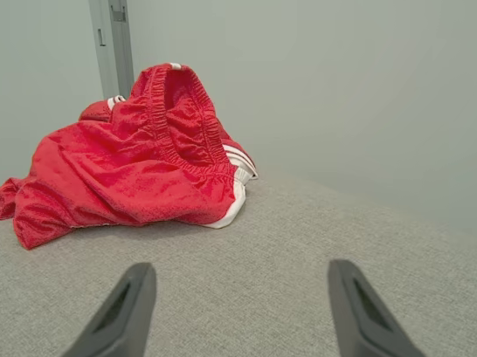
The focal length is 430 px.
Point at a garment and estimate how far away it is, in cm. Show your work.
Position in the image: (145, 164)
Edges: (33, 247), (220, 124)
Size in pixels = √((220 − 33)² + (247 − 124)²) = 224 px
Physical size ≈ 22.4 cm
Distance from the camera = focal length × physical size ÷ size in pixels = 430 × 22.4 ÷ 224 = 43.0 cm
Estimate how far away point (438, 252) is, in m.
0.36
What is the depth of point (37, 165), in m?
0.38
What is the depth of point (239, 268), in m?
0.33
